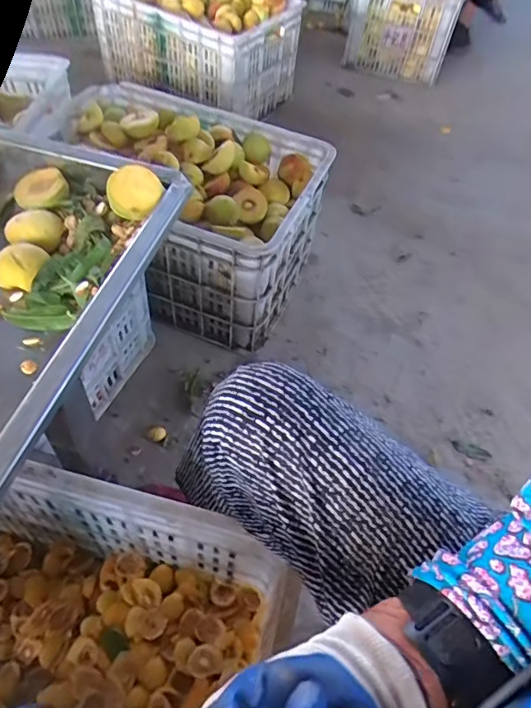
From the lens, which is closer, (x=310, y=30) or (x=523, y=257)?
(x=523, y=257)

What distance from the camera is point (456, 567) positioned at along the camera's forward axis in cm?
29.0

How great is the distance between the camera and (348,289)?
44.93 inches

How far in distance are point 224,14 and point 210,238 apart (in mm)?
945

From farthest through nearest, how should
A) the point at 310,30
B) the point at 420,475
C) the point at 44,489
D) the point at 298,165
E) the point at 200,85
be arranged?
1. the point at 310,30
2. the point at 200,85
3. the point at 298,165
4. the point at 44,489
5. the point at 420,475

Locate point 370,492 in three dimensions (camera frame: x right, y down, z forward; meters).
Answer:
(0.078, 0.103, 0.368)

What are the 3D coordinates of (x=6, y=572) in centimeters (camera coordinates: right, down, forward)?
(-36.2, 30.6, 69.2)

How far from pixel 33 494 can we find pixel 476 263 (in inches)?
44.25

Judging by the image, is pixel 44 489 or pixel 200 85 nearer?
pixel 44 489

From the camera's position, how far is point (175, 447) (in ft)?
2.806

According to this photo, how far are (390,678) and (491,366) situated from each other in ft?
3.014

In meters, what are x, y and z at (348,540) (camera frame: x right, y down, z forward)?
(0.062, 0.140, 0.373)

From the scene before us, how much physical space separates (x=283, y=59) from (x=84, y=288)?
1259 millimetres

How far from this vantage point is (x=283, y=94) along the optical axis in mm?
1529

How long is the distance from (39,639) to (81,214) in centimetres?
51.3

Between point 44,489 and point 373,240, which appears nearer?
point 44,489

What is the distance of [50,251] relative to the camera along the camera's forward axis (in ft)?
1.691

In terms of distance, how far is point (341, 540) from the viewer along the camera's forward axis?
0.374 meters

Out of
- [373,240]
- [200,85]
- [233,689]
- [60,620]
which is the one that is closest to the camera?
[233,689]

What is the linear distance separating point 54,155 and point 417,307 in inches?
33.00

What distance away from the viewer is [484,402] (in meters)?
0.991

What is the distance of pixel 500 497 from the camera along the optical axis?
2.842 feet

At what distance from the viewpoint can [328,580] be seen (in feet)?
1.264
